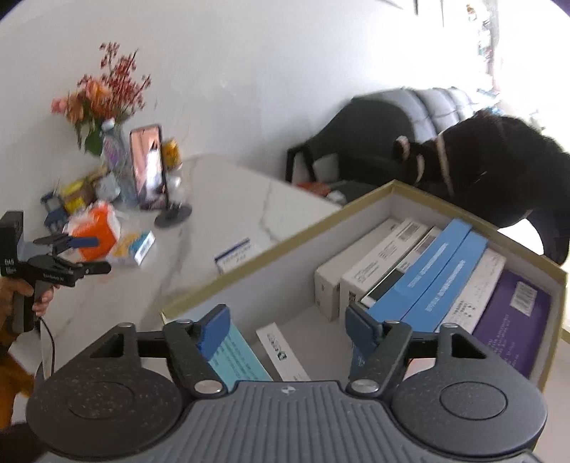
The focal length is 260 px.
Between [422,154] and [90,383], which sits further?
[422,154]

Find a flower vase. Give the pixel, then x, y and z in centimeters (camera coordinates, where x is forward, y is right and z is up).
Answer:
(103,93), at (41.3, -40.9, 34.3)

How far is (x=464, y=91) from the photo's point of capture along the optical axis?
6.551 feet

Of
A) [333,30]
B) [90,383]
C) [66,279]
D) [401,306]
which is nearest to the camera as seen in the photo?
[90,383]

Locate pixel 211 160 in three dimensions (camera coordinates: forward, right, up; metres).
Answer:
(0.761, -0.232, 0.264)

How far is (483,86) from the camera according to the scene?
2484mm

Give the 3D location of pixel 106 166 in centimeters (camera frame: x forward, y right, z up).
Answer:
(57.5, -48.8, 21.7)

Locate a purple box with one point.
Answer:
[513, 321]

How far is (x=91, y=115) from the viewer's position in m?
0.436

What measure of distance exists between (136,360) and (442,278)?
21.2 cm

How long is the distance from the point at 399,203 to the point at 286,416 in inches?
12.17

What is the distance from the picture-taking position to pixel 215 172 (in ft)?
2.236

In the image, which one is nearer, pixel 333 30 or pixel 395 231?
pixel 395 231

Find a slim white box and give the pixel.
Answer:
(281, 349)

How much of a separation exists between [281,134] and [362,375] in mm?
1081

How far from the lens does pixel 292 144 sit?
3.554 feet

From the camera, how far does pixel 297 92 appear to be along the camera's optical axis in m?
0.966

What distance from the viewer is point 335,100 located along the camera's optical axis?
44.30 inches

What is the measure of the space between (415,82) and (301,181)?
130.8 cm

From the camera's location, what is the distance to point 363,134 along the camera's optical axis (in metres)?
1.011

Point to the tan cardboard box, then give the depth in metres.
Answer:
(285, 246), 0.240 metres

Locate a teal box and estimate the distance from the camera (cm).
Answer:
(235, 356), 19.1 cm
